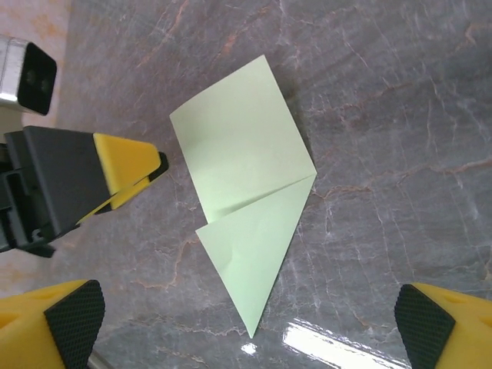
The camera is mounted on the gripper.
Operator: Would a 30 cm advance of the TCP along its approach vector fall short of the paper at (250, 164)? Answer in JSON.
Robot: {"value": false}
